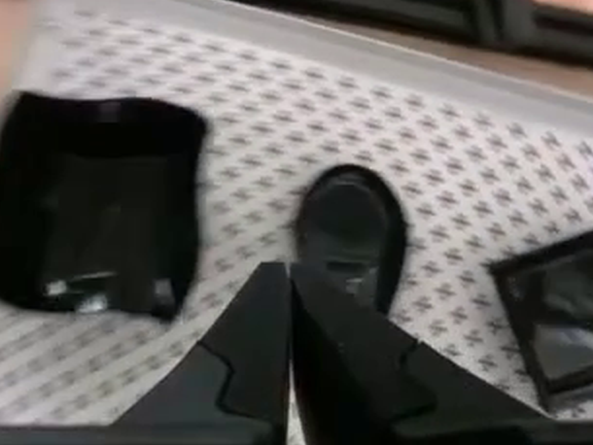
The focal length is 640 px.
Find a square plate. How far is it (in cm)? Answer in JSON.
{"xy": [96, 206], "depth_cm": 27.8}
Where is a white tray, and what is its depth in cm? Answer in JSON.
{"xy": [508, 193], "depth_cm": 28.3}
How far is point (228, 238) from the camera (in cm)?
28.1
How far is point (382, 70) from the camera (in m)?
0.295
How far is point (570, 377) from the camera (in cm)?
25.3
